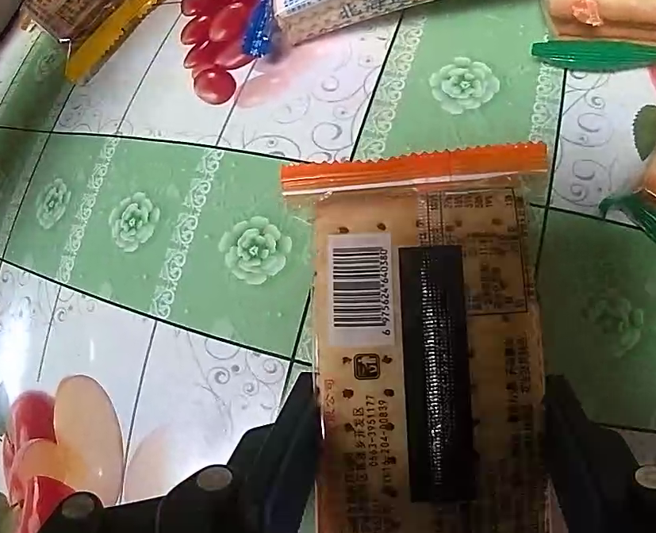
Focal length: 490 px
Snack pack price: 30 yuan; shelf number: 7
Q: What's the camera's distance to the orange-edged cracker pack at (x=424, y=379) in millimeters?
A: 101
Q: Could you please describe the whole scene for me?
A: A dark gripper is positioned around a clear snack packet with an orange top edge, a barcode and a black strip on its back. Beneath it is a green and white patterned covering decorated with flowers, swirls and red fruit. Several other wrapped packets lie near the edges of the view.
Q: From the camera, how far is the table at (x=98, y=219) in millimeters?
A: 158
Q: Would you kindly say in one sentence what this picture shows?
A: It shows a gripper at a packaged snack with an orange edge, over a green and white patterned surface with other packets around.
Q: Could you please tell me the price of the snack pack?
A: 30 yuan
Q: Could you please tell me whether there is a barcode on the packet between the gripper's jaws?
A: Yes, there is a barcode on the packet.
